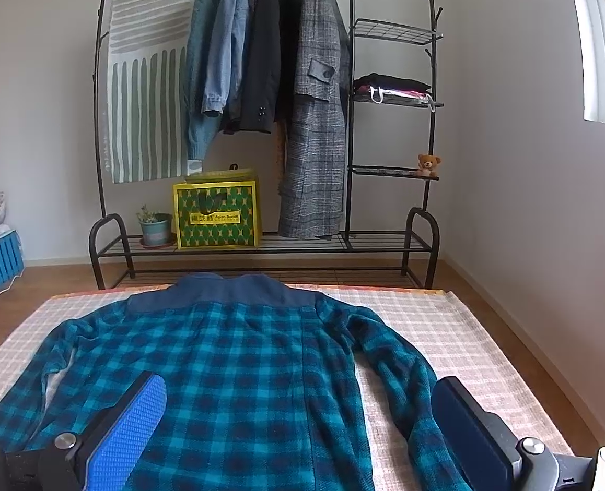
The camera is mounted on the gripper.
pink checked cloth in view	True.
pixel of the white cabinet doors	Not visible.
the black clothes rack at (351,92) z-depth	112.2 cm.
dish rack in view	False.
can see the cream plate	False.
